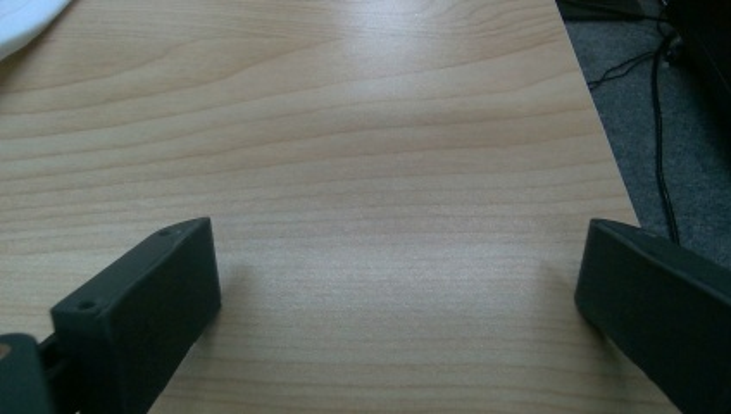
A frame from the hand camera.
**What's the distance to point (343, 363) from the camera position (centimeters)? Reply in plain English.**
Relative to the camera, point (343, 363) sits at a depth of 9.1cm.

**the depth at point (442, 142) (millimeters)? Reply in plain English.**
In camera coordinates, point (442, 142) has a depth of 121mm.

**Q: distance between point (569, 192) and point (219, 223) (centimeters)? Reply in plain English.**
Measured in 3D, the distance from point (569, 192) to point (219, 223) is 10.4cm.

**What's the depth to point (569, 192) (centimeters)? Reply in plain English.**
The range from the camera to point (569, 192) is 11.3cm.

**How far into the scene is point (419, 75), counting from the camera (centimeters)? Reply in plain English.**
Point (419, 75) is at a depth of 13.4cm.

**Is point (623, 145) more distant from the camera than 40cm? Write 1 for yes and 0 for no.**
1

